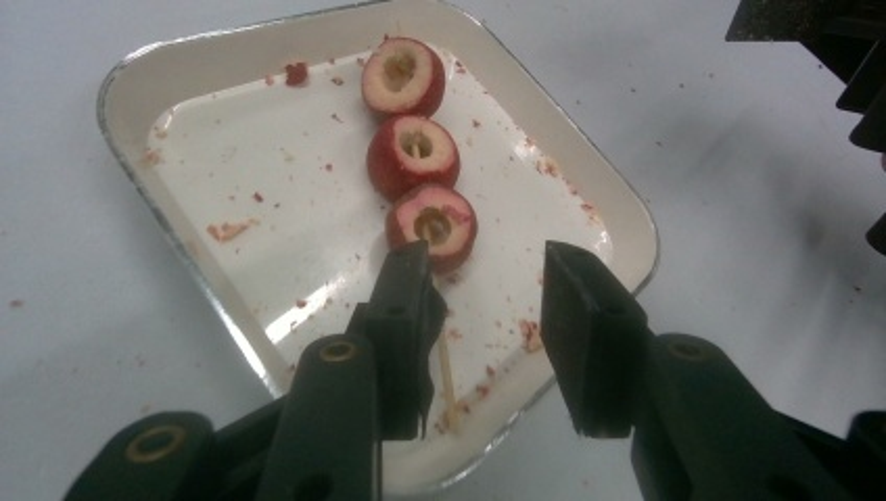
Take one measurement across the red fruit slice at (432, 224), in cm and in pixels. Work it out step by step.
Physical size ≈ 2.5 cm
Opposite edges: (396, 204), (471, 245)
Apparent size = √((471 − 396)² + (245 − 204)²) = 85 px
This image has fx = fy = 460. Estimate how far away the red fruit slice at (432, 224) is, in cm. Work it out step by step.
Distance from the camera = focal length × physical size / apparent size = 460 × 2.5 / 85 = 13.5 cm
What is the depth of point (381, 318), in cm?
7.2
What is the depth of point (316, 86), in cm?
16.9
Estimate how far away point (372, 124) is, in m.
0.17
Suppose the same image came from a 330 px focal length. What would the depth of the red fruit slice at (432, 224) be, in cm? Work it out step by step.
Distance from the camera = focal length × physical size / apparent size = 330 × 2.5 / 85 = 9.7 cm
